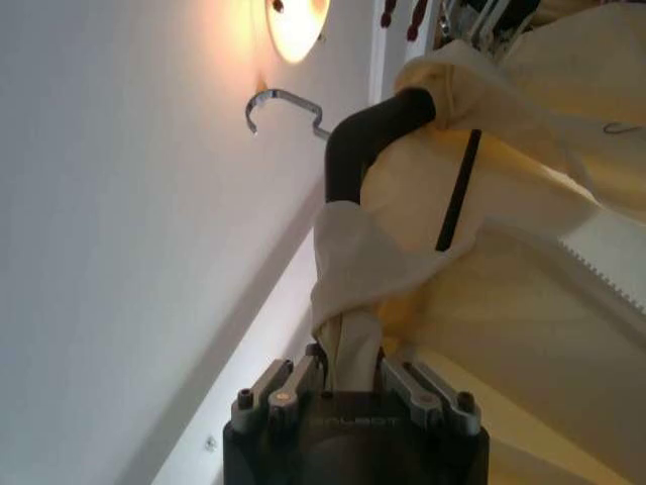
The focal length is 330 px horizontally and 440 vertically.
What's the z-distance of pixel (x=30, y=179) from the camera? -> 123 centimetres from the camera.
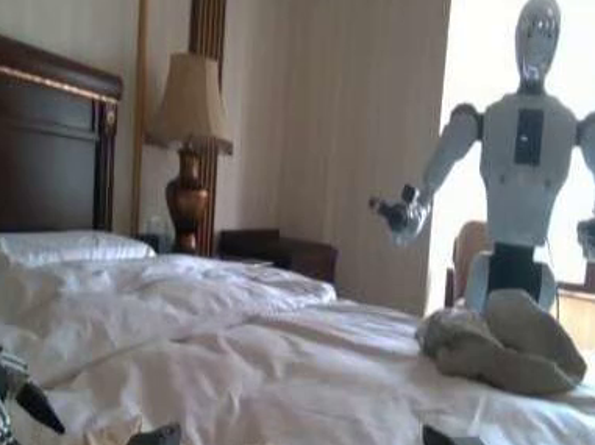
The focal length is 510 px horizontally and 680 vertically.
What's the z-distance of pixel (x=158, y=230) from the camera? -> 262 centimetres from the camera.
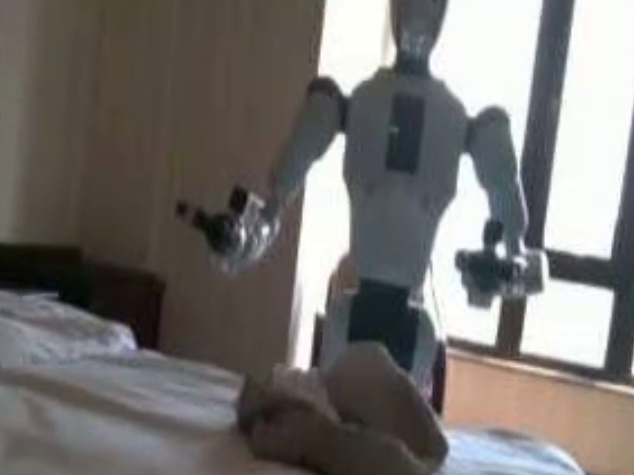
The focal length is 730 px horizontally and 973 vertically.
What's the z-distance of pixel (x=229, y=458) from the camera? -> 105 centimetres from the camera.
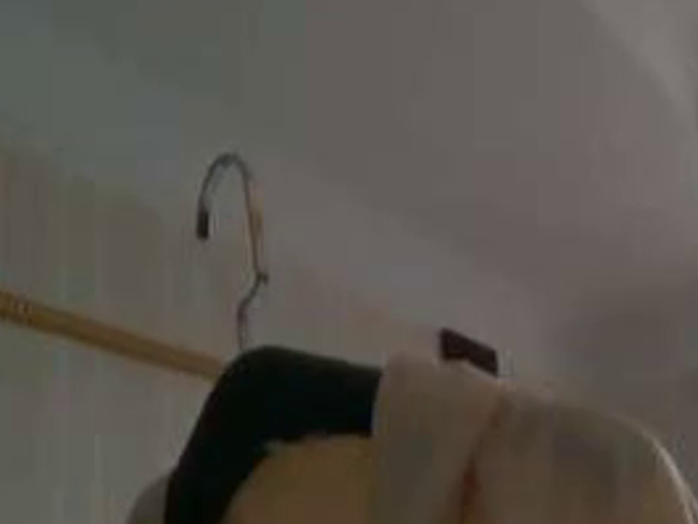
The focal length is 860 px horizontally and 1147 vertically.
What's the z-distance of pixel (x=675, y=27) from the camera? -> 243 centimetres from the camera.
